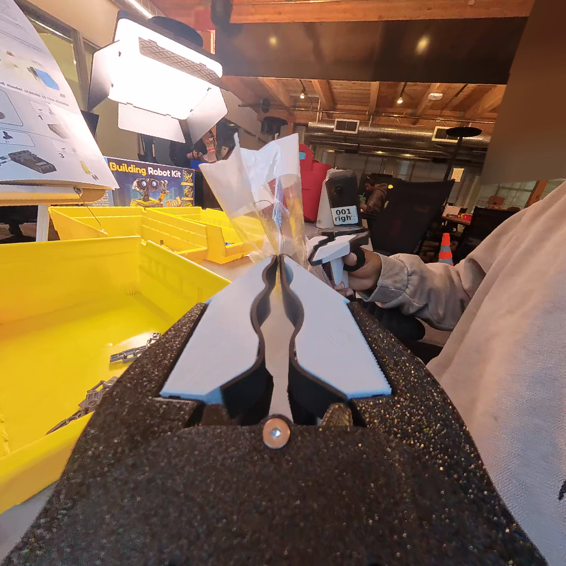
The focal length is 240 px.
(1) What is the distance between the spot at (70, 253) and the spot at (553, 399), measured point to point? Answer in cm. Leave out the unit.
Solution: 53.0
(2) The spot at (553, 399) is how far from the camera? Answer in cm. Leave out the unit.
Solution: 15.0
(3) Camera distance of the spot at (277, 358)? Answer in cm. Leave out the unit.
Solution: 32.2
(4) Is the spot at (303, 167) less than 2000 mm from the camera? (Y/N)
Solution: Y.
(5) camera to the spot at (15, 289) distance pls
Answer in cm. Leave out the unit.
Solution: 31.0
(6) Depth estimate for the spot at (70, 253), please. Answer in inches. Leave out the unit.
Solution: 13.5
